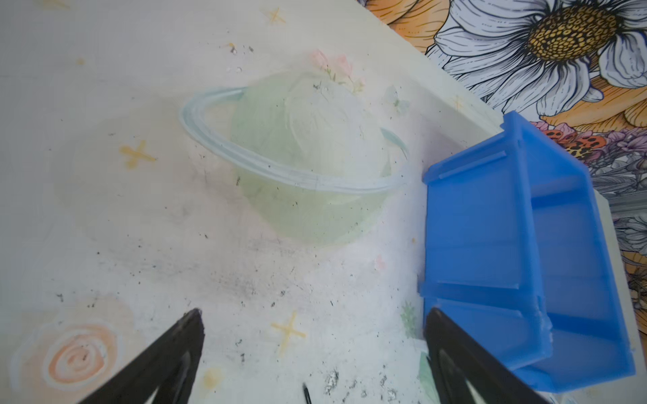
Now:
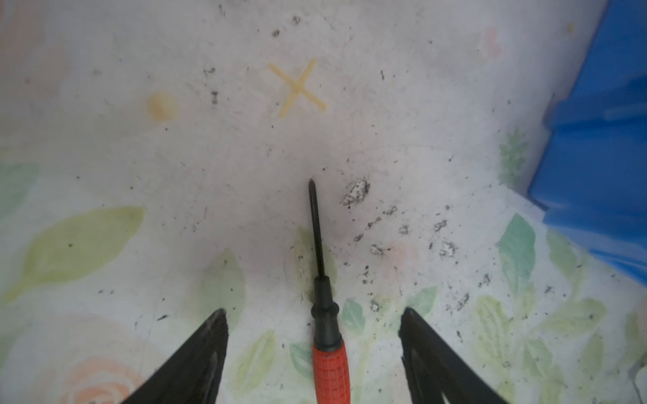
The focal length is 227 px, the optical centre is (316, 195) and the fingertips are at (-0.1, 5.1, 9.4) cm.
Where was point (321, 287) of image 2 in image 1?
out of view
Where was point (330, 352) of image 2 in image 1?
out of view
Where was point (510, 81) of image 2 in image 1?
[395, 278]
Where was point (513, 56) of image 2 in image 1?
[392, 264]
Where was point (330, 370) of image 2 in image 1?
out of view
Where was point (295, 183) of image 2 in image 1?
[295, 392]
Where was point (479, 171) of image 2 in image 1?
[394, 335]
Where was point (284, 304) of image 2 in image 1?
out of view
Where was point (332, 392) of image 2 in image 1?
out of view
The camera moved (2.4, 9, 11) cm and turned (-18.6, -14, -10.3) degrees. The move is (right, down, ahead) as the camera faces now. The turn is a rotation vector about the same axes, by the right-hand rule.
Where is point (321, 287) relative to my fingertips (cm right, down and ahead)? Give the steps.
Same point in image 1: out of view, so can't triangulate
Depth ≈ 12.0 cm
Right of the camera ≈ 0.3 cm
Down from the camera ≈ 4.5 cm
From the fingertips = (right, down, depth) − fingertips = (0.3, 4.5, 12.0) − (-0.1, 5.1, 9.4) = (0.4, -0.6, 2.6) cm
Would closing now pinch that exact spot? no
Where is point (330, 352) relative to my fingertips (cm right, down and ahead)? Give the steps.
Same point in image 1: out of view, so can't triangulate
Depth ≈ 11.8 cm
Right of the camera ≈ 0.7 cm
Down from the camera ≈ 7.7 cm
From the fingertips = (right, down, depth) − fingertips = (0.7, 7.7, 11.8) − (-0.1, 5.1, 9.4) = (0.8, 2.6, 2.4) cm
Would closing now pinch that exact spot? no
